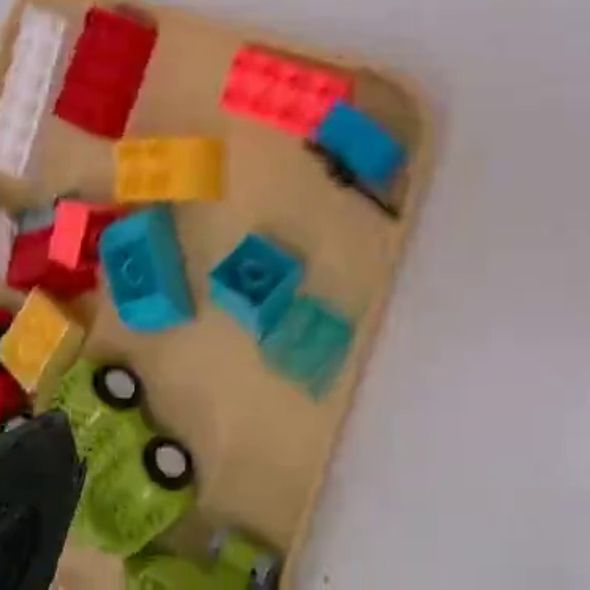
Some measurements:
In OpenGL-style texture coordinates with v = 0 at the bottom of the image, which has the greater v, the blue block near column 138, row 245 or the green car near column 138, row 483?
Answer: The blue block.
Suppose a toy car drives from the green car straight to the photo's right side. Does it have to cross the middle of the photo?
Answer: Yes.
If the image is read out row by row starting from the top, is the blue block near column 138, row 245 reached after the green car?
Answer: No.
Sweeping left in the camera image, does the gripper travel away from or toward the green car?
Answer: Toward.
